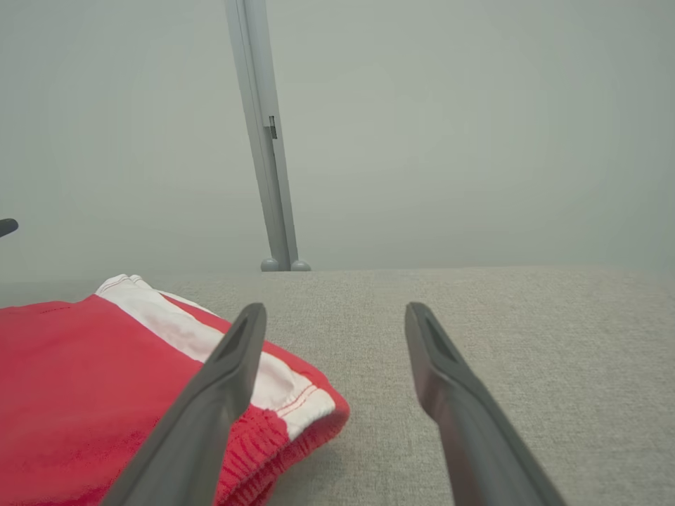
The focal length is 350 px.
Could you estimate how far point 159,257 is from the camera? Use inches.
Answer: 28.9 in.
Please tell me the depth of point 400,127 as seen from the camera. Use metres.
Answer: Estimated at 0.571 m.
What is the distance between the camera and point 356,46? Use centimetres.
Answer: 53.2 cm.
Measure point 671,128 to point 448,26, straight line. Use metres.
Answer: I get 0.369 m.
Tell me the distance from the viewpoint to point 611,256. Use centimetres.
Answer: Around 61.7 cm.
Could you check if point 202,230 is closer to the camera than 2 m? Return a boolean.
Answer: True
